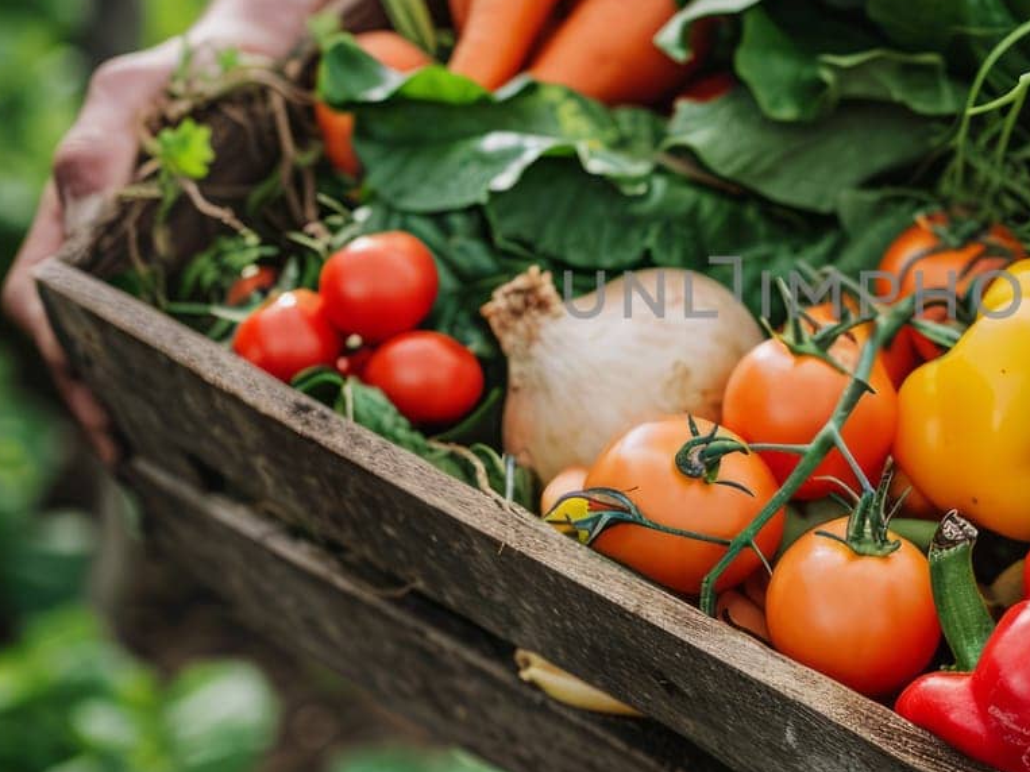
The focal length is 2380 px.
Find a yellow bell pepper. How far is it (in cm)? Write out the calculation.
Position in the image: (1006, 413)
Endpoints: (995, 532), (1021, 259)
Size in the image = √((1021 - 995)² + (532 - 259)²) = 274 px
Actual size ≈ 8.6 cm
Depth = focal length × actual size / size in the image = 2380 × 8.6 / 274 = 74.7 cm
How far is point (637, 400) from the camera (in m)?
0.801
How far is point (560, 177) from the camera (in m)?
0.859
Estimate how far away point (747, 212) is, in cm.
88.3
